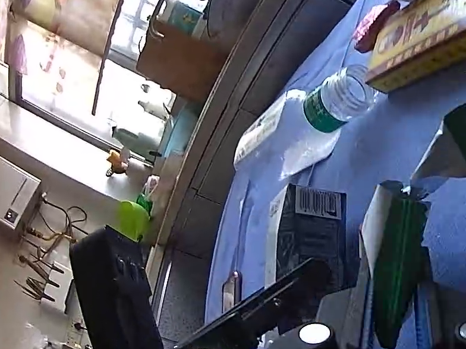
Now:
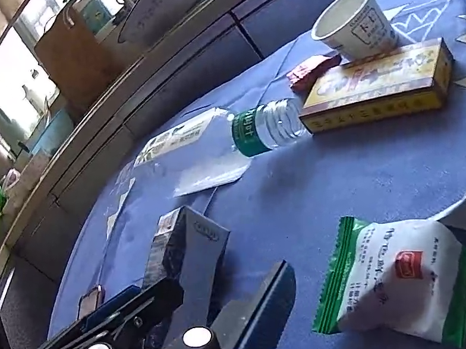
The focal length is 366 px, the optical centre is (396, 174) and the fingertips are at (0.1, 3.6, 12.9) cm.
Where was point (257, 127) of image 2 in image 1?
[324, 104]
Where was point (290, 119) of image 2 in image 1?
[354, 88]
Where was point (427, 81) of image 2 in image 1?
out of view
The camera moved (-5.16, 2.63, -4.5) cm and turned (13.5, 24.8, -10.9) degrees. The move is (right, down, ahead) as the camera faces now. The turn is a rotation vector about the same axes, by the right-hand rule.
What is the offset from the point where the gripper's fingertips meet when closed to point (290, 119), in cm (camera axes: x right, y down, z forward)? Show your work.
Same point in image 1: (354, 88)
Lens distortion: small
With the camera's turn undone = (354, 88) rotated by (-13.5, -24.8, 10.9) degrees = (190, 147)
Disparity in x = 190 - 290 = -100 px
Pixels from centre = 190 - 396 = -206 px
Depth = (focal length · move right - pixels from centre · move ahead) / disparity = (366 · (-5.16) - (-206) · (-4.5)) / (-100) = (-1888.56 - 927) / (-100) = -2815.56 / (-100) = 28.2 cm
Right of the camera ≈ -8.5 cm
Down from the camera ≈ -4.5 cm
Offset = (right, down, depth) - fingertips = (-8.5, -4.5, 28.2) - (0.1, 3.6, 12.9) = (-8.6, -8.1, 15.3) cm
If I closed now, would that point be between the fingertips? no
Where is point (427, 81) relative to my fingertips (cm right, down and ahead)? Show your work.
Same point in image 1: out of view, so can't triangulate
Estimated depth ≈ 24.7 cm
Right of the camera ≈ 2.1 cm
Down from the camera ≈ -6.5 cm
Offset = (right, down, depth) - fingertips = (2.1, -6.5, 24.7) - (0.1, 3.6, 12.9) = (2.0, -10.1, 11.8) cm
If I closed now, would that point be between the fingertips? no
